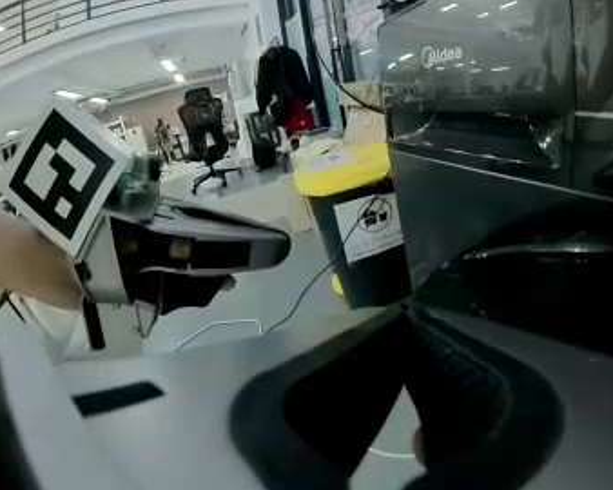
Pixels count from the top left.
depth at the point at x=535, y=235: 0.132 metres
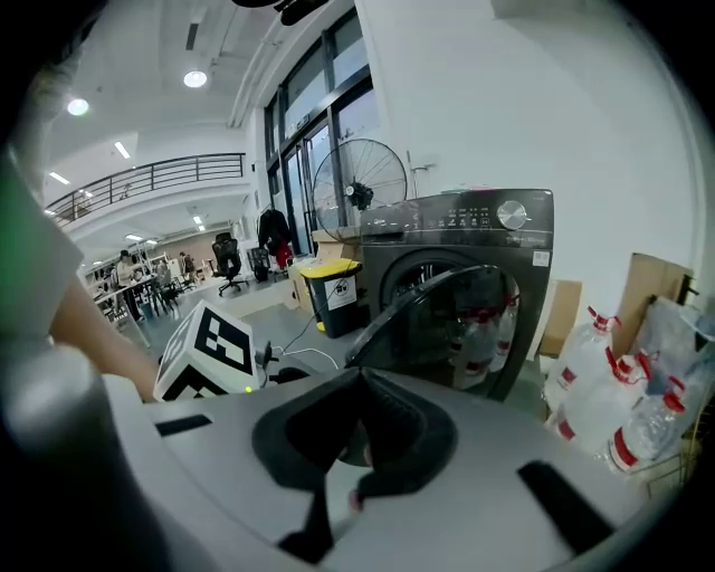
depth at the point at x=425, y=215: 0.433 metres
